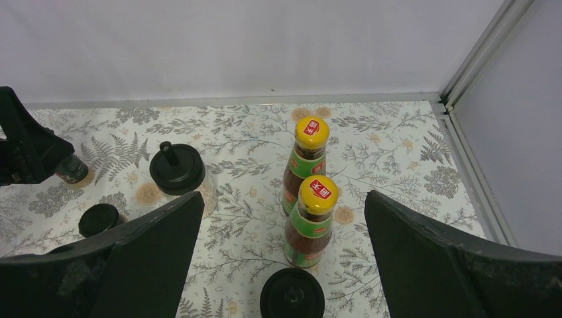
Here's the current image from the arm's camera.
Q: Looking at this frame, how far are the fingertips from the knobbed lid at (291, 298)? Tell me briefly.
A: My estimate: 15.3 cm.
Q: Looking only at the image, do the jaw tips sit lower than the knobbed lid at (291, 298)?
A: No.
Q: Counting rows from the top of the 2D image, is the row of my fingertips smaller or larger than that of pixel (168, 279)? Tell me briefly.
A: The row number is smaller for the fingertips.
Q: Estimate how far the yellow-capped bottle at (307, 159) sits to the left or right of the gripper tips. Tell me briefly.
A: 2.5 cm to the right, approximately.
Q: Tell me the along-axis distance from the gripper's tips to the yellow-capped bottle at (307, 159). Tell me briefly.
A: Roughly 10.9 cm ahead of the tips.
